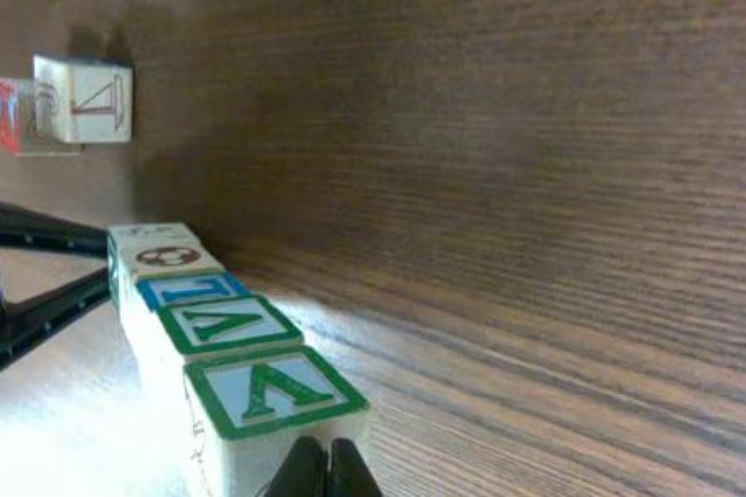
Prompt: Quick check: width of the light-wood block at (88, 86)? Use a full sentence.
Response: The light-wood block at (88, 86) measures 0.04 metres across.

Prompt: Identify the one closer to the camera: the light-wood block at (88, 86) or the green block at (316, 395). Use a full sentence.
Response: Between the light-wood block at (88, 86) and the green block at (316, 395), the lens is nearest to the green block.

